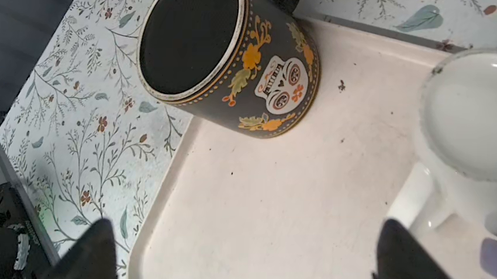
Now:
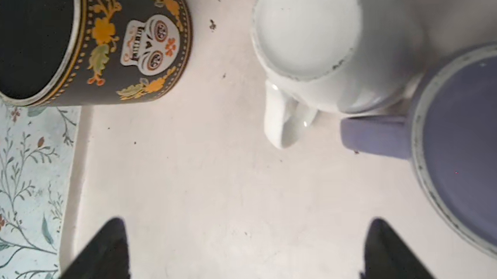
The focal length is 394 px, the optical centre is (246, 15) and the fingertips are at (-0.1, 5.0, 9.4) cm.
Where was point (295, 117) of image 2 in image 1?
[424, 213]
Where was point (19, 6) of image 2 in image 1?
[183, 11]
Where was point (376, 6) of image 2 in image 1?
out of view
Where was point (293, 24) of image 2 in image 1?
[471, 114]
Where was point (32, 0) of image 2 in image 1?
[196, 9]
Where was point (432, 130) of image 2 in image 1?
out of view
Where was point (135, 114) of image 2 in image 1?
[239, 145]
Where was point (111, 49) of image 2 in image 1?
[252, 76]
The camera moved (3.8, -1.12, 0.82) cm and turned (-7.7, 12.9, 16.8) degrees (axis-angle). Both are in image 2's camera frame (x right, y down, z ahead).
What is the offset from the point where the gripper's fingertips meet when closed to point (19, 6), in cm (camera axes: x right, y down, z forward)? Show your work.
Match in image 1: (183, 11)
Lens distortion: small
Corrected for the turn = (183, 11) rotated by (7.7, -12.9, -16.8) degrees = (81, -10)
Shift in x = 81 - 19 = 62 px
Pixels from centre = 81 - 246 = -165 px
Depth = (focal length * move right - pixels from centre * move ahead) / shift = (394 * 3.8 - (-165) * 0.82) / 62 = (1497.2 - (-135.3)) / 62 = 1632.5 / 62 = 26.3 cm
Right of the camera = (x - centre x) * depth / focal length = (19 - 246) * 26.3 / 394 = -15.2 cm
Down from the camera = (y - centre y) * depth / focal length = (6 - 15) * 26.3 / 394 = -0.6 cm
From the fingertips = (right, down, depth) - fingertips = (-15.2, -0.6, 26.3) - (-0.1, 5.0, 9.4) = (-15.1, -5.6, 16.9) cm
Is that point where the fingertips would close? no
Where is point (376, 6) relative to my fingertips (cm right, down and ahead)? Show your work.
Match in image 1: out of view, so can't triangulate
Estimated depth ~ 16.7 cm
Right of the camera = (x - centre x) * depth / focal length = (376 - 246) * 16.7 / 394 = 5.5 cm
Down from the camera = (y - centre y) * depth / focal length = (6 - 15) * 16.7 / 394 = -0.4 cm
From the fingertips = (right, down, depth) - fingertips = (5.5, -0.4, 16.7) - (-0.1, 5.0, 9.4) = (5.6, -5.4, 7.3) cm
Is that point where the fingertips would close? no
